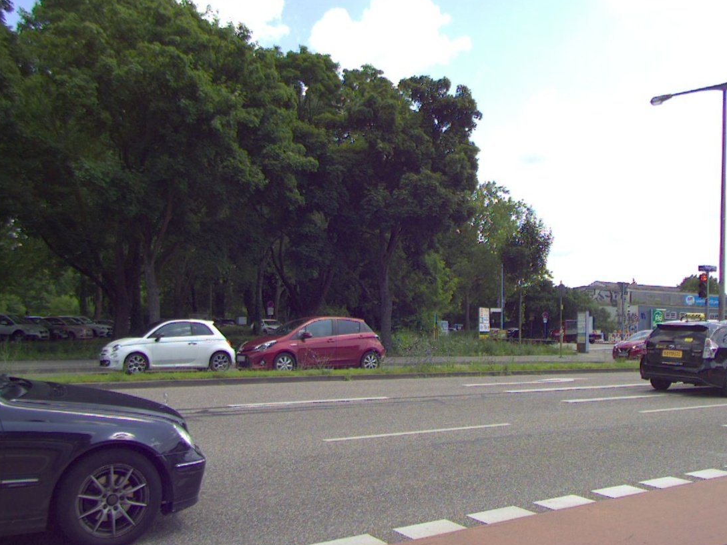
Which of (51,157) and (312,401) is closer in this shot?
(312,401)

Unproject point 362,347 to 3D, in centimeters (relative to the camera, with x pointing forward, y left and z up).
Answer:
(1714, 2, -189)

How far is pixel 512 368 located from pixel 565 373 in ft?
4.60

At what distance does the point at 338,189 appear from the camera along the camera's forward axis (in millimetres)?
27260

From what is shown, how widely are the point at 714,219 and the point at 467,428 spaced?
64.6 feet

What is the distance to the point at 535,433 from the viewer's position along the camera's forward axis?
26.4ft

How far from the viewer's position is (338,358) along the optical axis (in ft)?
54.9

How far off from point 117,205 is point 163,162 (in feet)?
6.45

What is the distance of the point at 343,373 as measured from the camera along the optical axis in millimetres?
14830

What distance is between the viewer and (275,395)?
10986mm

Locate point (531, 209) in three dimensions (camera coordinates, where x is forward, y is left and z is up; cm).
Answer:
(3416, -867, 311)

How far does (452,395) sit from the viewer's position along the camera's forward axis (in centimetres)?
1159

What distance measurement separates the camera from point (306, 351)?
16266 millimetres

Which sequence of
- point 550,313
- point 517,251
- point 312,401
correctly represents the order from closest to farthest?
point 312,401
point 517,251
point 550,313

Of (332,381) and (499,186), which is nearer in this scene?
(332,381)

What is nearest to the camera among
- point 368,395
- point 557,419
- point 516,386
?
point 557,419

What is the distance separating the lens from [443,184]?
2619 cm

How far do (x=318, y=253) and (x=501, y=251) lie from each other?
10013 mm

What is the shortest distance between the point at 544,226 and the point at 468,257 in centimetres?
3887

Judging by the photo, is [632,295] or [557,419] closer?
[557,419]

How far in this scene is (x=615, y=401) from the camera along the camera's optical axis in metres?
11.2

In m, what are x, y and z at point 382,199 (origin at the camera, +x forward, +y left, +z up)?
(26.84, -0.75, 2.82)

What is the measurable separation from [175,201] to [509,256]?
17936 millimetres
